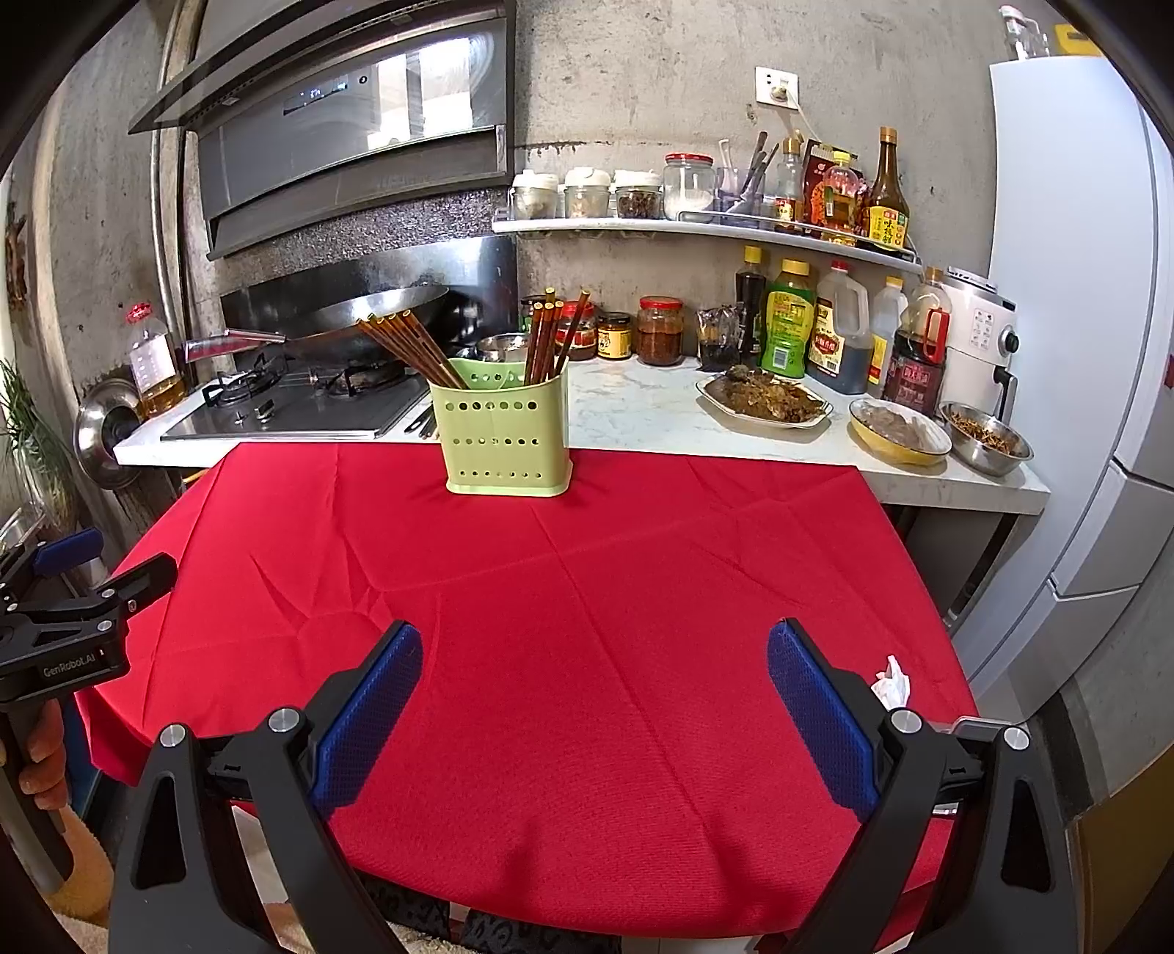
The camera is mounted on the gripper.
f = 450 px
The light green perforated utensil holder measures 13.8 cm across.
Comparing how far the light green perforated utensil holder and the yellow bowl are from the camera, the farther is the yellow bowl.
